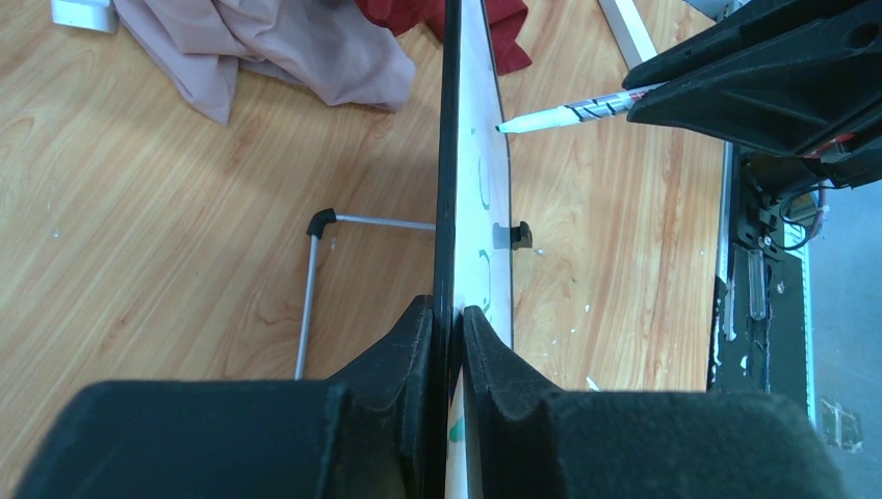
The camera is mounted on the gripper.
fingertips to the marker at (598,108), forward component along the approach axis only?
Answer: Around 10.4 centimetres to go.
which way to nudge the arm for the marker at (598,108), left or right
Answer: Hmm, right.
